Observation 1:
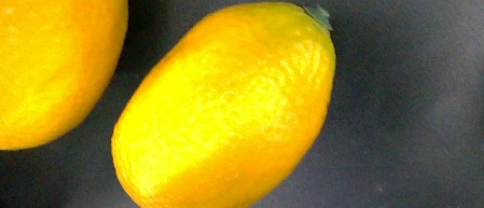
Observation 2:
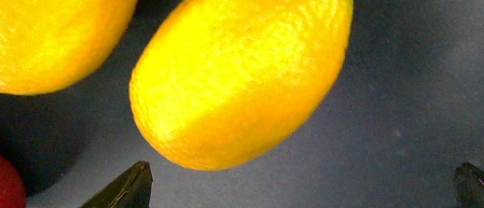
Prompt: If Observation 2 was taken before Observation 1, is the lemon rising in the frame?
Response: no

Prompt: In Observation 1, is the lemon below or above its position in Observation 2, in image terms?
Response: below

